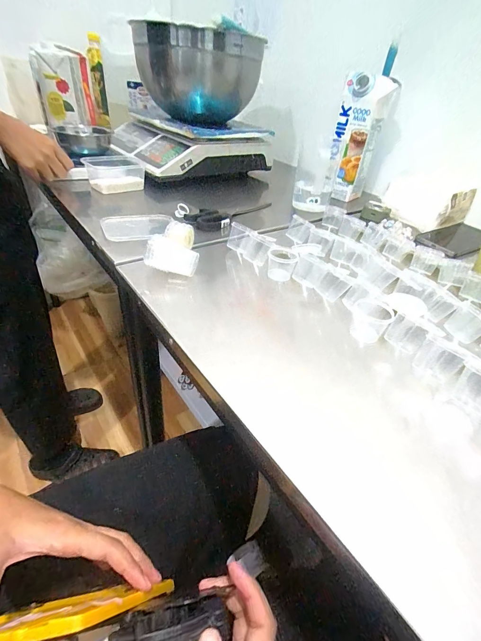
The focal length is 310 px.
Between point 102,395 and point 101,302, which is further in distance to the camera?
point 101,302

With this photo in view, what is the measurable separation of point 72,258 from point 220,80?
741 mm

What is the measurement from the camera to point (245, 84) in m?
0.734

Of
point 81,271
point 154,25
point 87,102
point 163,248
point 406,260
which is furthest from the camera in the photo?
point 81,271

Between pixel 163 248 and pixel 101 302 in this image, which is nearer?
pixel 163 248

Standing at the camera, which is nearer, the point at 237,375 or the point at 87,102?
the point at 237,375

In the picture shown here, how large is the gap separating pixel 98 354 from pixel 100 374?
0.336 ft

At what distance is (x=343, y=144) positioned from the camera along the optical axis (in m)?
0.669

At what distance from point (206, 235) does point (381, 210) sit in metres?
0.357

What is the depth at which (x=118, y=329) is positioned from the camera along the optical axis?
50.59 inches

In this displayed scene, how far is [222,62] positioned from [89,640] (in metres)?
0.900

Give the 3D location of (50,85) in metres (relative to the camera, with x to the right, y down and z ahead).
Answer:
(-0.471, -0.583, 0.779)

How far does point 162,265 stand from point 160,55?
0.626 meters

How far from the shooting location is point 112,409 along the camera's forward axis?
1.071 meters

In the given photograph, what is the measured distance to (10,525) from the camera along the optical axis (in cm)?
22.4

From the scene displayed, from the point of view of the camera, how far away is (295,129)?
3.661 ft

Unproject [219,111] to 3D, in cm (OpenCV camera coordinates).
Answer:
(-5.1, -51.8, 77.6)

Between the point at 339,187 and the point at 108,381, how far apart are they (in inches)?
39.42

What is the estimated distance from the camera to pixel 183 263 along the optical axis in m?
0.379

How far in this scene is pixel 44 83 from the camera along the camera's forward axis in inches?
30.32

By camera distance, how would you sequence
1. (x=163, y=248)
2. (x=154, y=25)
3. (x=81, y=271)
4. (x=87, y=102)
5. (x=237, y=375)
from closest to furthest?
(x=163, y=248) → (x=237, y=375) → (x=154, y=25) → (x=87, y=102) → (x=81, y=271)

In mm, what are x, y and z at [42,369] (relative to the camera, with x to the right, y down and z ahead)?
(-496, 123, 788)

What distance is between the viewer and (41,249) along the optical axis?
1.151m
